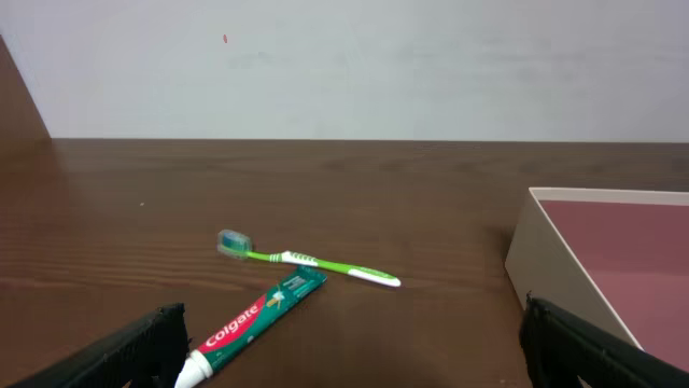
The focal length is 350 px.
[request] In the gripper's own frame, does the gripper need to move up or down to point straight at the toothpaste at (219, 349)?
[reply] Shift down.
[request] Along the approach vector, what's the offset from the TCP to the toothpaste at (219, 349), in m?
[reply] About 0.106 meters along the axis.
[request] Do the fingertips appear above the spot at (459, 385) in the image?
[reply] Yes.
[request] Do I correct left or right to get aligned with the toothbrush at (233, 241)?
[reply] My answer: left.
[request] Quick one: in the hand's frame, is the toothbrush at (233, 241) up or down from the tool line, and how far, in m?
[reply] Move 0.127 meters down.
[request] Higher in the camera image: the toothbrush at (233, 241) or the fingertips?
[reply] In the camera image, the toothbrush at (233, 241) appears higher than the fingertips.
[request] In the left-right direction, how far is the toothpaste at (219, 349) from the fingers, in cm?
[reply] About 9.3 centimeters left.
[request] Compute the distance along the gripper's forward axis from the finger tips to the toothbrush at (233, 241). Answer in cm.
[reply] Close to 22.7 centimeters.
